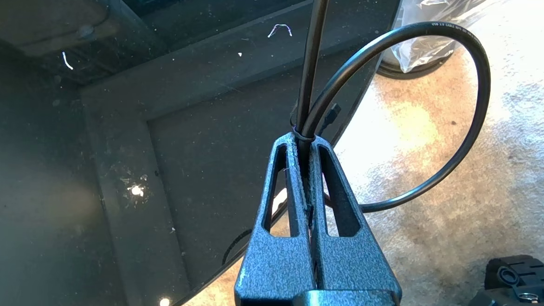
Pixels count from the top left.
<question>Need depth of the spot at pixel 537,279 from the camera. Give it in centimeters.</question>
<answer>45.8</answer>
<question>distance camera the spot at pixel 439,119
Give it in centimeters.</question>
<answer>62.7</answer>
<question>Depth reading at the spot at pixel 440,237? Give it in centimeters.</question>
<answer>59.5</answer>
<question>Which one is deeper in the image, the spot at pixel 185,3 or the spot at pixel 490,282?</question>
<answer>spot at pixel 490,282</answer>
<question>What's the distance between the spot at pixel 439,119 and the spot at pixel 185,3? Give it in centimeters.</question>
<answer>55.2</answer>
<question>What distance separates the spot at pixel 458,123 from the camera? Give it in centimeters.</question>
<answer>62.1</answer>
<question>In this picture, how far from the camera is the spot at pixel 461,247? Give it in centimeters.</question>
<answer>58.8</answer>
